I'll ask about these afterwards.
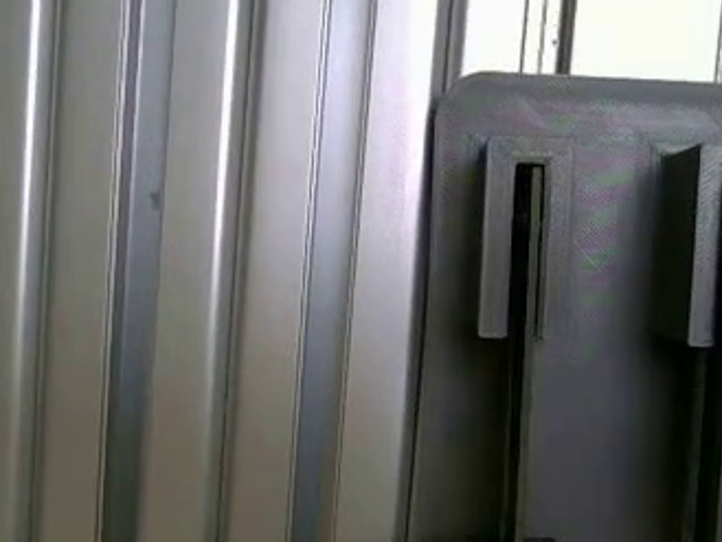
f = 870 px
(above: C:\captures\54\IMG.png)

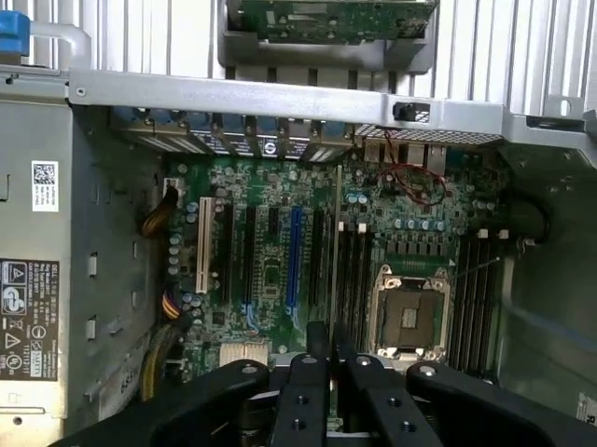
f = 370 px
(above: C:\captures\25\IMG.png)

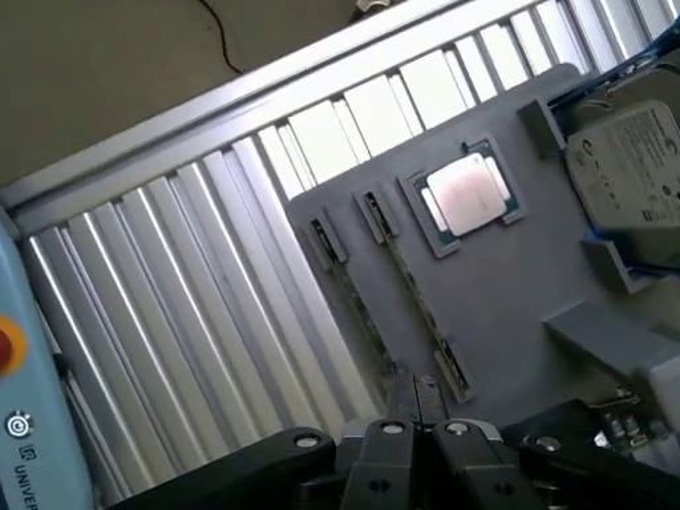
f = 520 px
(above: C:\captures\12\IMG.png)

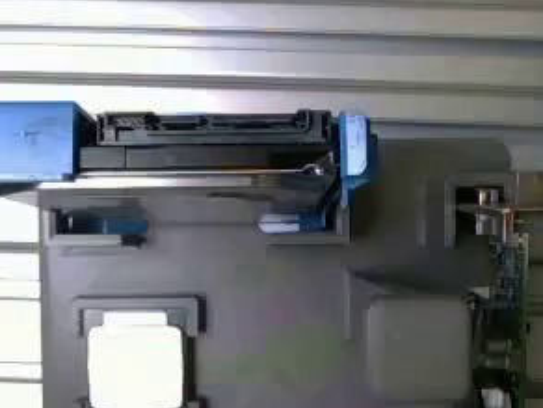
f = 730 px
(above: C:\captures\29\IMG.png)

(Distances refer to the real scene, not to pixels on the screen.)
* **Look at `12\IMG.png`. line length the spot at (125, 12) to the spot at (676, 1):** 1217 millimeters
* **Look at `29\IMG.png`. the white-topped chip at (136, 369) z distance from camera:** 321 millimeters
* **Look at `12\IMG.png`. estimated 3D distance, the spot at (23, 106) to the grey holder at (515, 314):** 1321 millimeters
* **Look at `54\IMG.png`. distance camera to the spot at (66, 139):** 185 millimeters
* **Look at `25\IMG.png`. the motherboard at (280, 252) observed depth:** 347 millimeters
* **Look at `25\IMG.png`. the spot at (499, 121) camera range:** 196 millimeters
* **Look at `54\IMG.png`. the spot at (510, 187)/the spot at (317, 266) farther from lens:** the spot at (317, 266)
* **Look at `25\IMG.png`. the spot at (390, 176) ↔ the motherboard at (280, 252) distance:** 126 millimeters
